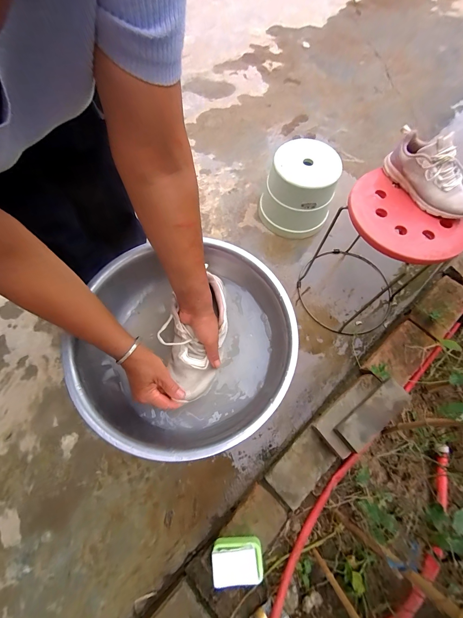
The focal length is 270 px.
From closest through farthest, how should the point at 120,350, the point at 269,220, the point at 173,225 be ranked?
the point at 173,225, the point at 120,350, the point at 269,220

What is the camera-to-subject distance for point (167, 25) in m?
0.21

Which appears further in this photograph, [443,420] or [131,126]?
[443,420]

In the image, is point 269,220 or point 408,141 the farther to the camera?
point 269,220

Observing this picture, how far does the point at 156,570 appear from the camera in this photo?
0.73 meters

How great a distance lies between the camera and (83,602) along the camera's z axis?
0.70 meters

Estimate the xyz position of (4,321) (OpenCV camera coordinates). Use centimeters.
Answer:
(-83.0, 4.7, 99.6)

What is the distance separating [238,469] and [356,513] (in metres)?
0.33

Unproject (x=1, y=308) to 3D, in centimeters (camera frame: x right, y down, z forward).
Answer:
(-86.1, -0.1, 101.6)

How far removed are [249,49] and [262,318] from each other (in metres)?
2.02

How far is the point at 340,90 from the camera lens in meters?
1.55

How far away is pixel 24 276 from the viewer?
1.106ft

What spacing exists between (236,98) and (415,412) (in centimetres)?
173.0

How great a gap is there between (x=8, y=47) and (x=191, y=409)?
46.5 centimetres

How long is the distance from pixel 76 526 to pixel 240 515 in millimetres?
471

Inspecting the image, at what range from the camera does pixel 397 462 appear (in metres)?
0.80

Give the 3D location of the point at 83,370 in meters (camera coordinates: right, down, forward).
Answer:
(-0.229, 0.095, 0.421)

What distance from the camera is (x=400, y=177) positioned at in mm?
684

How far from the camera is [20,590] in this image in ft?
2.33

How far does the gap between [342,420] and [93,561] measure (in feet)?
2.56

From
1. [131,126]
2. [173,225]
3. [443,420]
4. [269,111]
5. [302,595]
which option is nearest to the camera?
[131,126]

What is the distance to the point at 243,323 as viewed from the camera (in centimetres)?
52.3

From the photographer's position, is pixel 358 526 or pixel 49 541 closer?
pixel 358 526
